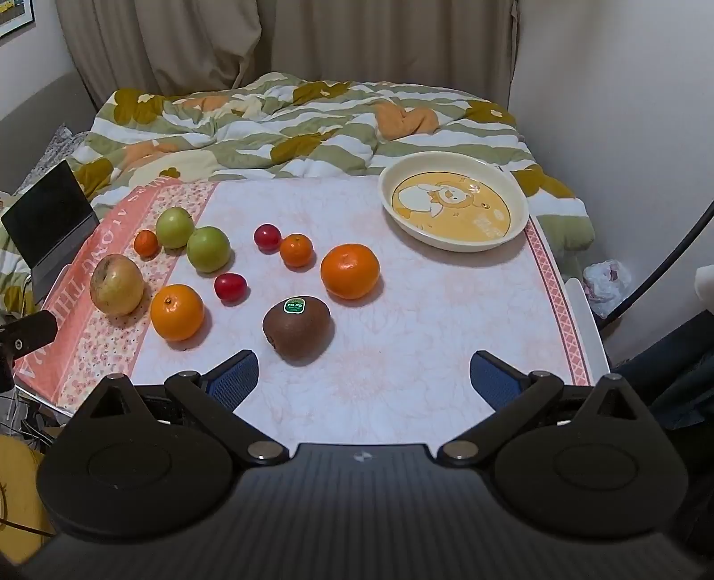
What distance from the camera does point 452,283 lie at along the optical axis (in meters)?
0.353

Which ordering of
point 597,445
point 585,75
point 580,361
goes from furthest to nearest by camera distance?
point 585,75, point 580,361, point 597,445

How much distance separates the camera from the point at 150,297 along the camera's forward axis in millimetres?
342

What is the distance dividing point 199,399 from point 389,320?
263mm

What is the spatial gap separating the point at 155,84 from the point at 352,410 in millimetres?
1697

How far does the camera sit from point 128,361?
288mm

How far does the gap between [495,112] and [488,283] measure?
3.287 feet

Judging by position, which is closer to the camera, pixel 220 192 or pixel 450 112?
pixel 220 192

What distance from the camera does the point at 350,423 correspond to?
25.9 cm

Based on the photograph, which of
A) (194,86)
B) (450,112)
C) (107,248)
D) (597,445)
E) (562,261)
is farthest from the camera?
(194,86)

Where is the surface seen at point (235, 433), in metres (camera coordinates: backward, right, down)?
(-0.061, -0.026, 0.033)

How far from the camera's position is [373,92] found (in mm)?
1129

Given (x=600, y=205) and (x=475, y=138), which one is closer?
(x=600, y=205)

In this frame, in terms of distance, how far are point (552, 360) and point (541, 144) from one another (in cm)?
106.2

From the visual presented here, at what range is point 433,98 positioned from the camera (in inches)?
44.02

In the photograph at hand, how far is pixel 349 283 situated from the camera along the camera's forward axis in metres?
0.320

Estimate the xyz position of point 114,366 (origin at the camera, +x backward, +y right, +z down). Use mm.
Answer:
(-281, -270, 101)

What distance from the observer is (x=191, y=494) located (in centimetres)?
4.0

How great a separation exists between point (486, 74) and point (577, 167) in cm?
74.5

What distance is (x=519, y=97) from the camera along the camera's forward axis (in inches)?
45.06

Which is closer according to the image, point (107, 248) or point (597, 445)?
point (597, 445)

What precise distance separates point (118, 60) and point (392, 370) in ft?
5.978

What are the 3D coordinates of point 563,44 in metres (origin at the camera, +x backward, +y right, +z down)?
(-0.744, 0.667, -0.759)
